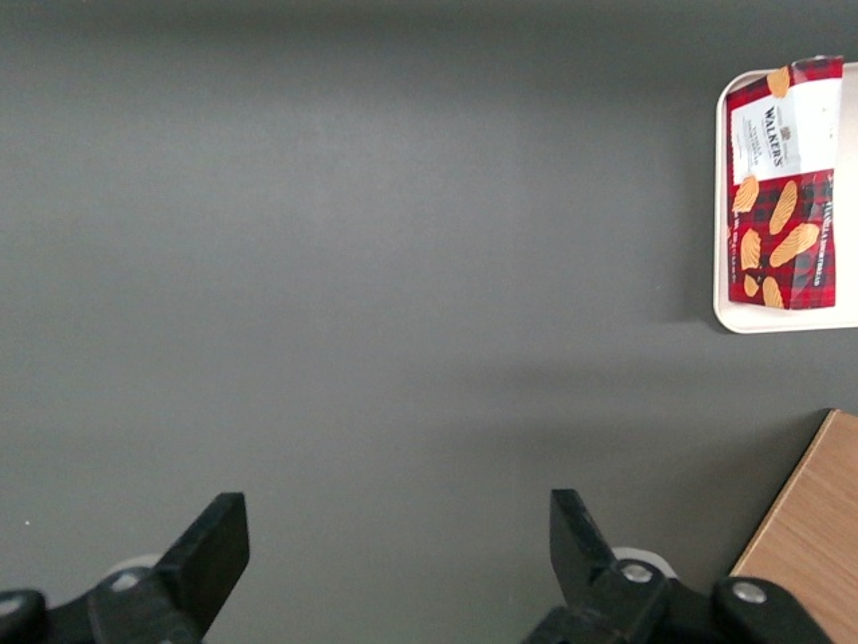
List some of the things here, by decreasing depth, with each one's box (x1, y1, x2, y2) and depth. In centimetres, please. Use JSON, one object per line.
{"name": "brown wooden box", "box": [732, 411, 858, 644], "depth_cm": 52.6}
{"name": "red plaid cookie packet", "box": [727, 56, 843, 309], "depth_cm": 44.7}

